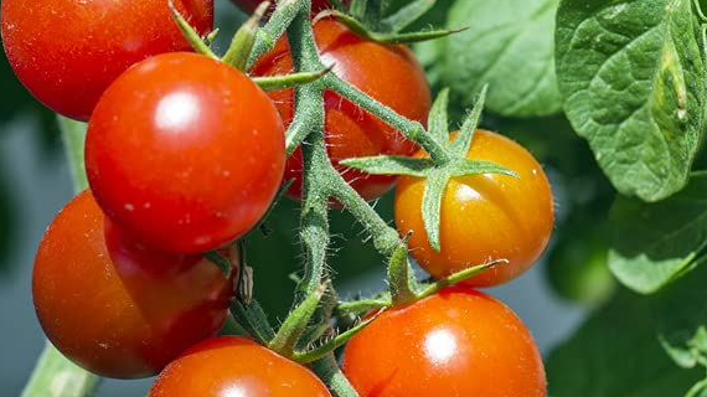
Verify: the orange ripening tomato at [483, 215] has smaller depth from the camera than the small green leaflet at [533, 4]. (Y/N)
Y
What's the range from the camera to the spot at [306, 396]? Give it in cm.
28.0 cm
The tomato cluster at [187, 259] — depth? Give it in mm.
285 mm
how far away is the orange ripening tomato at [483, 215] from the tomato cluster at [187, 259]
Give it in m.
0.042 m
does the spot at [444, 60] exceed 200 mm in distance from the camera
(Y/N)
Y
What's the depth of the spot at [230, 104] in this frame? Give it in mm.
264 mm
